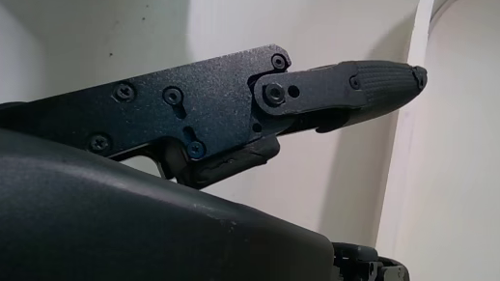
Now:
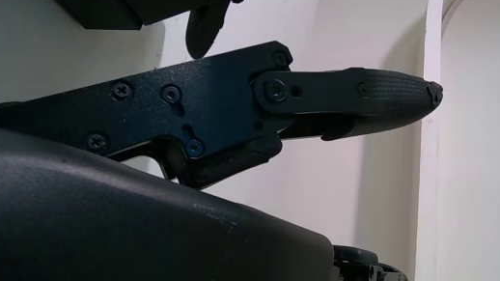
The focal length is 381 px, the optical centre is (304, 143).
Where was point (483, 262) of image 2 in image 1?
[439, 254]
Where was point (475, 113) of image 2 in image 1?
[451, 113]
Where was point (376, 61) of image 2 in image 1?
[363, 55]
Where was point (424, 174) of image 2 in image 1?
[394, 164]
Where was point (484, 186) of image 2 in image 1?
[449, 184]
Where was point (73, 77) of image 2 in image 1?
[65, 14]
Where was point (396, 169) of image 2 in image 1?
[369, 158]
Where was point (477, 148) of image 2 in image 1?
[448, 147]
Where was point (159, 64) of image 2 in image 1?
[150, 16]
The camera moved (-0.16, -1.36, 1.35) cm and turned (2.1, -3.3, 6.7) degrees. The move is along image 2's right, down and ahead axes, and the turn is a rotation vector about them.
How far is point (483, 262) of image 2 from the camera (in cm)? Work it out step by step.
Same point in image 1: (439, 254)
Lens distortion: small
Corrected for the turn = (439, 254) rotated by (-2.1, 3.3, -6.7) degrees = (479, 254)
Disparity in y = 254 − 262 = -8 px, too small to triangulate
Depth by eye ≈ 81.5 cm
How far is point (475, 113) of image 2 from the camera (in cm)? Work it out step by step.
Same point in image 1: (451, 113)
Lens distortion: small
Corrected for the turn = (451, 113) rotated by (-2.1, 3.3, -6.7) degrees = (472, 108)
Disparity in y = 108 − 113 = -5 px, too small to triangulate
Depth by eye ≈ 96.2 cm
